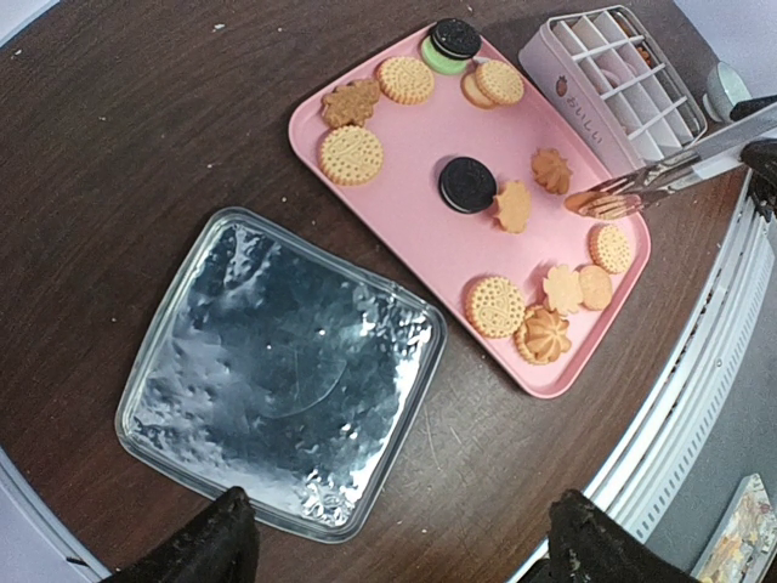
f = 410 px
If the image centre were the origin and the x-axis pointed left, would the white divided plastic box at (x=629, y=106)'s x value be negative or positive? Negative.
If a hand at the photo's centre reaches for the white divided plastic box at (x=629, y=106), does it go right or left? Right.
